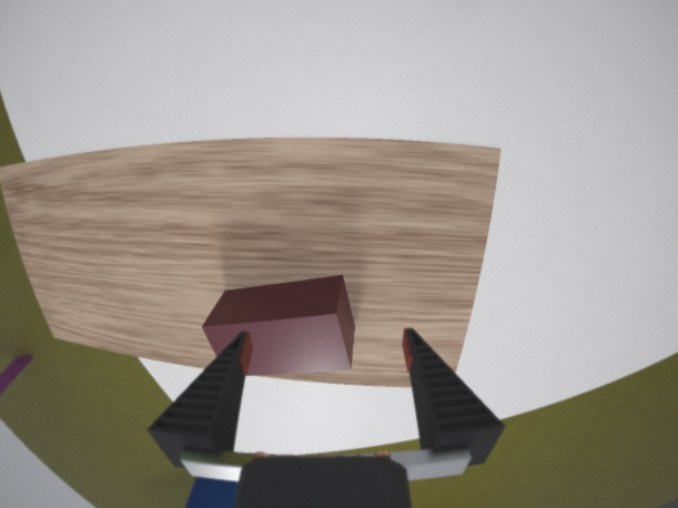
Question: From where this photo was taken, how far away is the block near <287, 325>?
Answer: about 23.5 cm

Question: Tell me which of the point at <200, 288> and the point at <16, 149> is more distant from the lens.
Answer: the point at <16, 149>

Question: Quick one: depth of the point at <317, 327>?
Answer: about 23.4 cm

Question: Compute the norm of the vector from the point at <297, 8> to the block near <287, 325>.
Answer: about 20.6 cm

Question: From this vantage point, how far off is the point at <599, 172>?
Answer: about 21.5 cm

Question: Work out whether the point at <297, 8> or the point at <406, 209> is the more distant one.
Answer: the point at <406, 209>

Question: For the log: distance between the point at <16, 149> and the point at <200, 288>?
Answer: about 160.1 cm

